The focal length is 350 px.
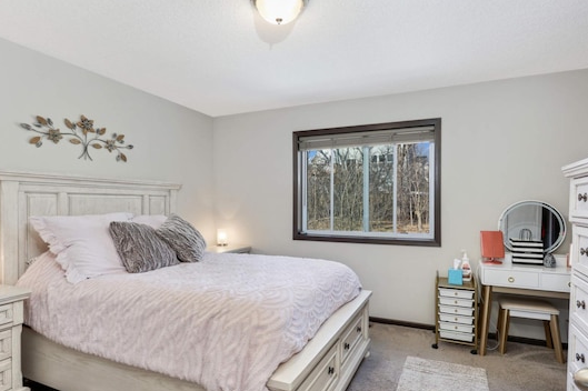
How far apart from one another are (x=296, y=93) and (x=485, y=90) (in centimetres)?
179

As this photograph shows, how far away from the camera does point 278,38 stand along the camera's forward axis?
2.45 meters

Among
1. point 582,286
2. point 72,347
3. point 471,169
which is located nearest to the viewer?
point 582,286

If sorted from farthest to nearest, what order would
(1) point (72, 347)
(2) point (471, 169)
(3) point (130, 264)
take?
(2) point (471, 169) > (3) point (130, 264) > (1) point (72, 347)

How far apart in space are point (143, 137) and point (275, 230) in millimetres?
1750

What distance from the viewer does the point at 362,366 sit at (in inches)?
105

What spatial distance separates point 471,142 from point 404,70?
38.6 inches

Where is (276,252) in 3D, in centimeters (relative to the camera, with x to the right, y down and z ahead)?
(-21, 69, 415)

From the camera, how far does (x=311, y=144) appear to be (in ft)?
13.3

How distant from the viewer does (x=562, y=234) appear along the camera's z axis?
3005 millimetres

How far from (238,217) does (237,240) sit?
11.7 inches

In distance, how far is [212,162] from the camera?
4540mm

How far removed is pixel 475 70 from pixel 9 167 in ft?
12.2

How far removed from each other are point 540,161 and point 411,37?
5.65 feet

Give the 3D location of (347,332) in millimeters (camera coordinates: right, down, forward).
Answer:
(355, 916, 2299)

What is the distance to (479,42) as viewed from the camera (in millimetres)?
2521

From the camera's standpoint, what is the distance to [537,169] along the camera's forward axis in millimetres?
3120

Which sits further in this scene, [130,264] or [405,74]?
[405,74]

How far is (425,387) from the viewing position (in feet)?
7.71

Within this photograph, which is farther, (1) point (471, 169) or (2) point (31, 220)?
(1) point (471, 169)

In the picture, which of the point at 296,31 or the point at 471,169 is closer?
the point at 296,31

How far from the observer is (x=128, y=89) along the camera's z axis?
135 inches

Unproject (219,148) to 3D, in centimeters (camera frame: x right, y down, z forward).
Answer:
(-96, -60, 452)
